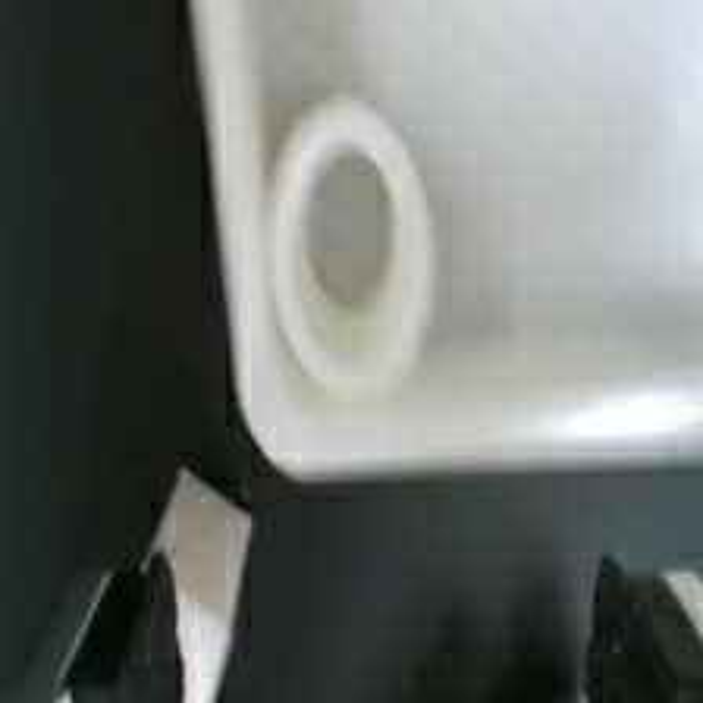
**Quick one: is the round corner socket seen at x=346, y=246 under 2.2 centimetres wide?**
no

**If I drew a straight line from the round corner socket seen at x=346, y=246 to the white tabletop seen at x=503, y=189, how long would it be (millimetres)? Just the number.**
42

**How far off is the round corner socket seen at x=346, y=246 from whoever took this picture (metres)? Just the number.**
0.132

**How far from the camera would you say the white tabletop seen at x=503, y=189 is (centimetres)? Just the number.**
13.2

